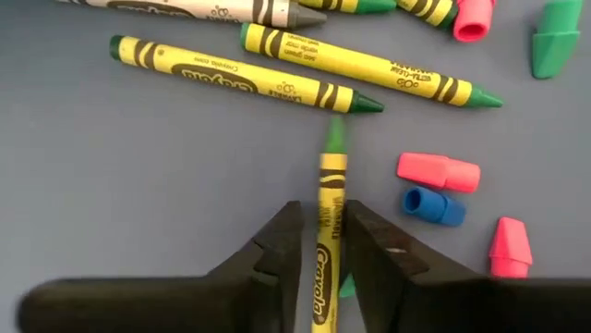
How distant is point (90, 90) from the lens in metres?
0.10

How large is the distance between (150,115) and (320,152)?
60 mm

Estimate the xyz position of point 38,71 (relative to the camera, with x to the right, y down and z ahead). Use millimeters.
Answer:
(-86, -32, 100)

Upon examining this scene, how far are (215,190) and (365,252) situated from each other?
5.4 centimetres

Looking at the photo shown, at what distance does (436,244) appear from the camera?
109mm

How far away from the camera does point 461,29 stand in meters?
0.10

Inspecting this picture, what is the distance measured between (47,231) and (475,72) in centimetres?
16.0

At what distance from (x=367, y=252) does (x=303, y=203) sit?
0.03 meters

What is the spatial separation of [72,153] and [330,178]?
8.9 centimetres

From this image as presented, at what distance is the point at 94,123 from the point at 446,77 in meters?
0.12

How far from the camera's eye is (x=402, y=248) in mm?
69

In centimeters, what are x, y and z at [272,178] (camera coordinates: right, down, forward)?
(-0.8, 0.4, 10.5)

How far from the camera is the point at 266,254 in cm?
6.6

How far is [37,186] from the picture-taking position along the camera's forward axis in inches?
4.07

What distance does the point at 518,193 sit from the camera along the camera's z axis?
108mm

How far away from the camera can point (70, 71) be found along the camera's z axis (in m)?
0.10

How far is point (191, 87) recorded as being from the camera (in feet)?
0.34

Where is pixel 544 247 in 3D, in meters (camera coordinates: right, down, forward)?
(0.092, 0.029, 0.110)
